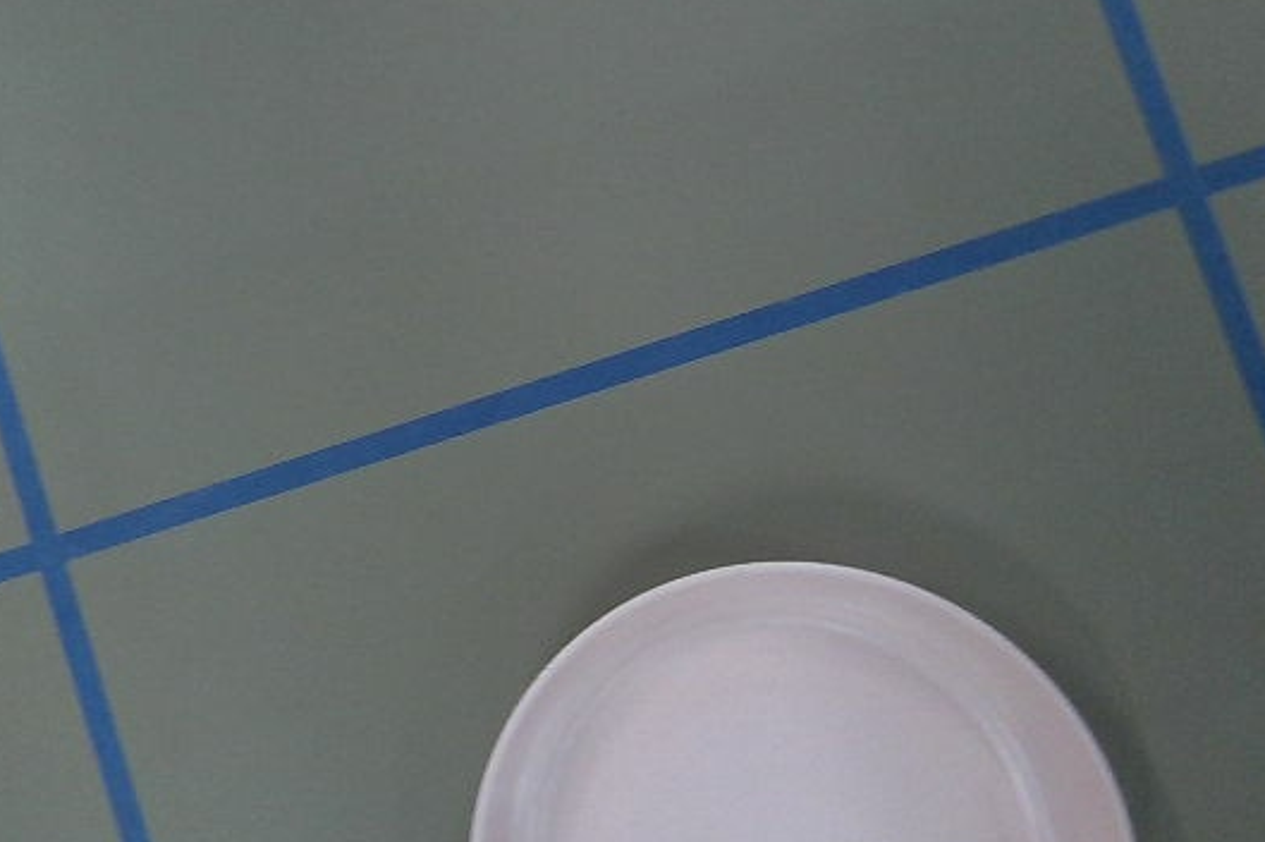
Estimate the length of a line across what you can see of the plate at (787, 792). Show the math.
Actual span ≈ 19.8 cm
Edge pixels: (479, 791), (1117, 791)
Apparent span = 1117 − 479 = 638 px
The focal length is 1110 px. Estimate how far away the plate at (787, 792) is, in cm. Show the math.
Depth = focal length × actual span ÷ apparent span = 1110 × 19.8 ÷ 638 = 34.4 cm
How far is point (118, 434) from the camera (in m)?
0.392
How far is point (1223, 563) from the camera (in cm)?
34.6
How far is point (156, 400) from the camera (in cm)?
39.1
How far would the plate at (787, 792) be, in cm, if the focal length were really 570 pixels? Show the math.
Depth = focal length × actual span ÷ apparent span = 570 × 19.8 ÷ 638 = 17.7 cm
